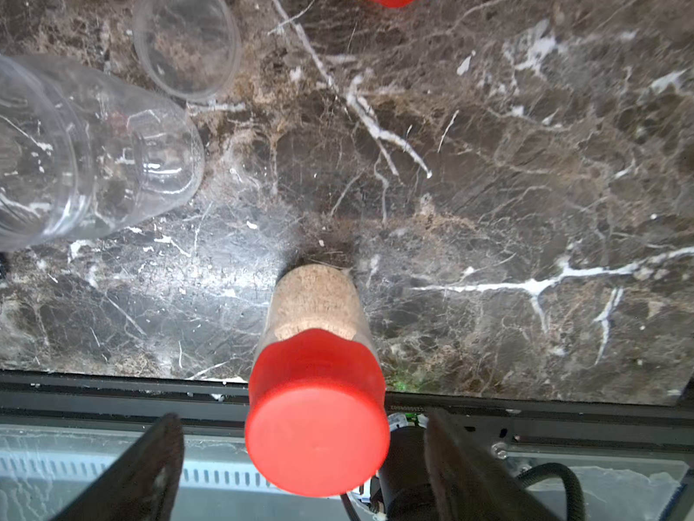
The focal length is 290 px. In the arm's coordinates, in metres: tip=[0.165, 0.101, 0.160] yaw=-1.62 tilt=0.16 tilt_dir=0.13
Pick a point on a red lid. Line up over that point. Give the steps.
Red lid: pixel (318, 430)
Spot straight below the gripper: (308, 357)
Gap right in the image ~ 0.005 m
Gap up in the image ~ -0.024 m
Image right, in the arm's axes = (cos(yaw), sin(yaw)) = (cos(-1.62), sin(-1.62)) = (-0.049, -0.999)
Image up, in the arm's axes = (-sin(yaw), cos(yaw)) = (0.999, -0.049)
Move = gap right * image right + gap up * image up = 0.005 * (-0.049, -0.999) + (-0.024) * (0.999, -0.049) = (-0.024, -0.004) m
Target = tip + move = (0.165, 0.101) + (-0.024, -0.004) = (0.141, 0.097) m
Distance to move = sqrt((-0.024)**2 + (-0.004)**2) = 0.024 m
Lined up before moving (within 0.02 m)? 0.024 >= 0.02, so no
